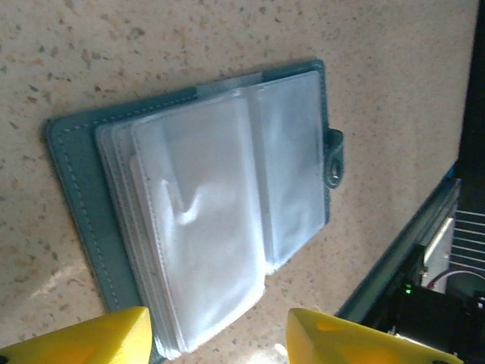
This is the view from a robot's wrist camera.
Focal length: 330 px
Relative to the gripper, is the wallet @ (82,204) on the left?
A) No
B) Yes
B)
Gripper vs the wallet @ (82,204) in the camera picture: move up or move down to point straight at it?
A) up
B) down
A)
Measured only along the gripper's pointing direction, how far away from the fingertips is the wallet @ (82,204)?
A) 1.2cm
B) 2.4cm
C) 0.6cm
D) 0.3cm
B)
